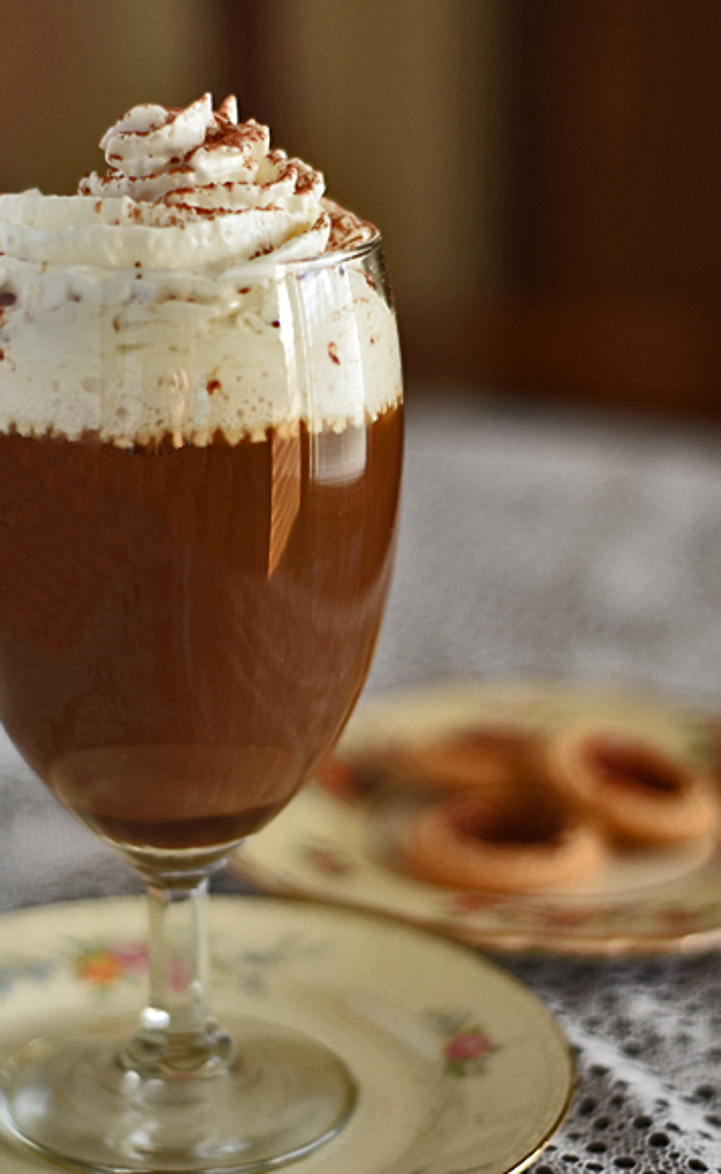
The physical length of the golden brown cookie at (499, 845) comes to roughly 0.045 meters.
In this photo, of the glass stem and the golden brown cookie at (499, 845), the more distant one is the golden brown cookie.
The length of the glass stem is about 0.037 meters.
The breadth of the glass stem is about 0.011 meters.
